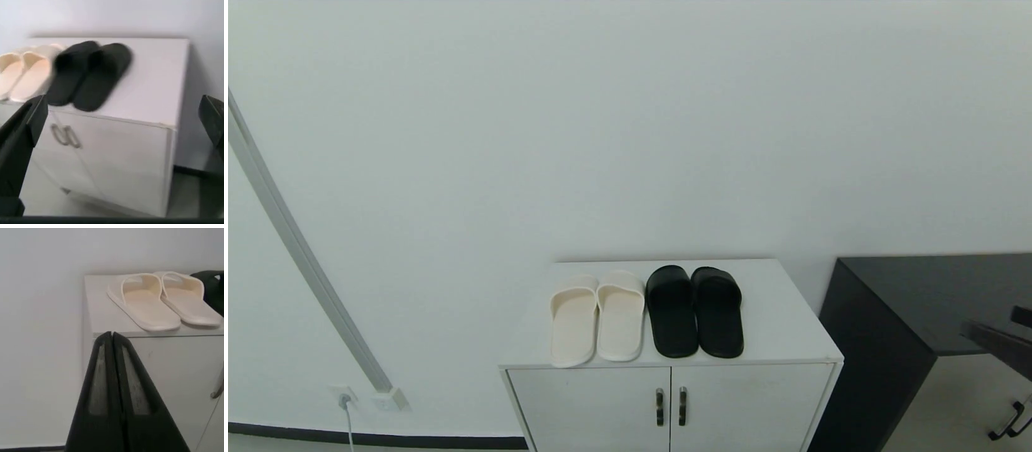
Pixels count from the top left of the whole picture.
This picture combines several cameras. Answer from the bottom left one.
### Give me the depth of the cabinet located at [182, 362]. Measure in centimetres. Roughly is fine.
38 cm

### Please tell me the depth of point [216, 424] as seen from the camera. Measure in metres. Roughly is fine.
0.48 m

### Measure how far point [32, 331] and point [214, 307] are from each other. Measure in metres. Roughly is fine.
0.39 m

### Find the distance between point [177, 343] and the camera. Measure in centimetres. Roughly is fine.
35 cm

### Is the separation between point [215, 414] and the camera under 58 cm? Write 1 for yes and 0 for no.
1

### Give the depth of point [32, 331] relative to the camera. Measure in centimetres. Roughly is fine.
57 cm

